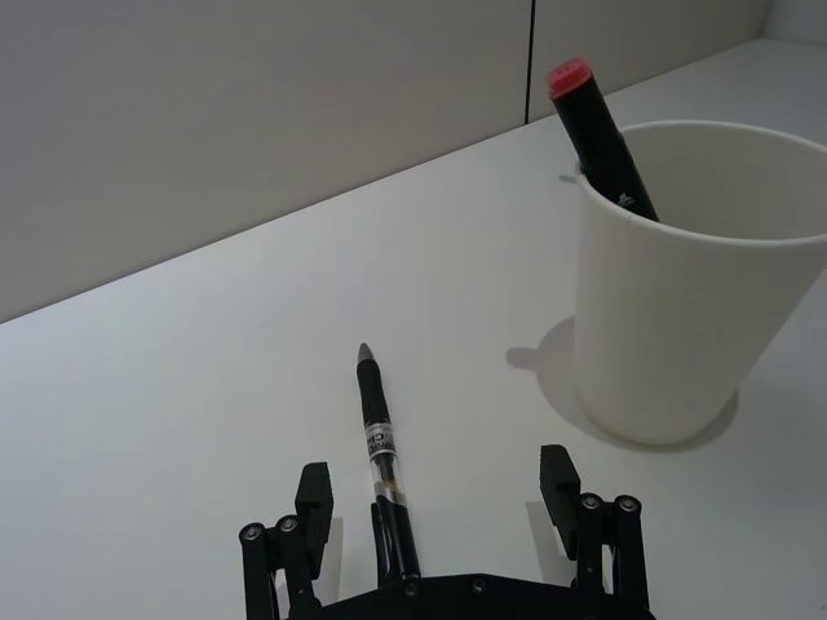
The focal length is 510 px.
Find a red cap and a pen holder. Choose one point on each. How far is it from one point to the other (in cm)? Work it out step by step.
Red cap: at (569, 78), depth ≈ 15.5 cm
Pen holder: at (672, 324), depth ≈ 17.1 cm
Gap in the image plane ≈ 8.6 cm
Depth gap = 17.1 - 15.5 = 1.6 cm
Straight-line distance = √(gap in the image plane² + depth gap²) = √(8.6² + 1.6²) = 8.7 cm
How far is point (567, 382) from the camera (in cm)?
26.2
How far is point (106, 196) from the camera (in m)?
0.318
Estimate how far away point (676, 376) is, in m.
0.189
